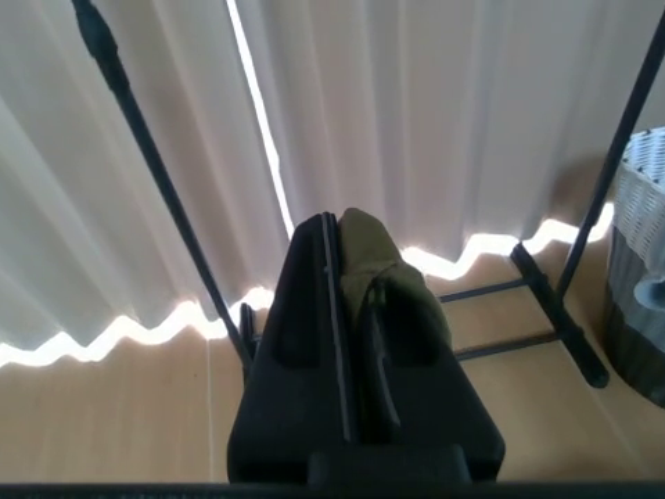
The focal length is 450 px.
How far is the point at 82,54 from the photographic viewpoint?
2.157 feet

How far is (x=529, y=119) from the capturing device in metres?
0.957

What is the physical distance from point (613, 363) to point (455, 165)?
0.540 meters

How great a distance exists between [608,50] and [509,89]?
191 mm

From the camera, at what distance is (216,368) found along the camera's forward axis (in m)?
1.100

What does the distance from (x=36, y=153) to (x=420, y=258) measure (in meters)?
0.893

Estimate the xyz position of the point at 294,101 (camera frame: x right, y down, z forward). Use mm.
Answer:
(-69, -265, 807)

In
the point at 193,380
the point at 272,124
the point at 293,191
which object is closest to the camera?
the point at 272,124

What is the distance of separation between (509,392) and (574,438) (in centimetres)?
14.0

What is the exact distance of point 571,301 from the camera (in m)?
1.094

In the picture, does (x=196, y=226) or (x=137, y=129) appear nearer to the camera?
(x=137, y=129)

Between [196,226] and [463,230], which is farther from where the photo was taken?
[463,230]

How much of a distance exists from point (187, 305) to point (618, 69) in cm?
110.5

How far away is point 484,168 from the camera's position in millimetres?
1042

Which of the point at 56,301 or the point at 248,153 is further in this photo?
the point at 56,301

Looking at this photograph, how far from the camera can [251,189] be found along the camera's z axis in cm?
91.9

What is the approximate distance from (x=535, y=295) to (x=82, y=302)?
1.122 m

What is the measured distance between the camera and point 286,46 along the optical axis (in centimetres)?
73.5

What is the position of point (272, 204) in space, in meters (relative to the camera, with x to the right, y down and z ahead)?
(-0.128, -0.095, 0.946)

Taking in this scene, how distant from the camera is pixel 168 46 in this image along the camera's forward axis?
72.9 cm

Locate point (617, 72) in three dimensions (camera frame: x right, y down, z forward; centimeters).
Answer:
(56.1, -34.9, 92.0)

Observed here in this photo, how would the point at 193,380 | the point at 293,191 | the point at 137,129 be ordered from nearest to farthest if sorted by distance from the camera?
the point at 137,129, the point at 293,191, the point at 193,380

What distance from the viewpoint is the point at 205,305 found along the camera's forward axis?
1133 millimetres
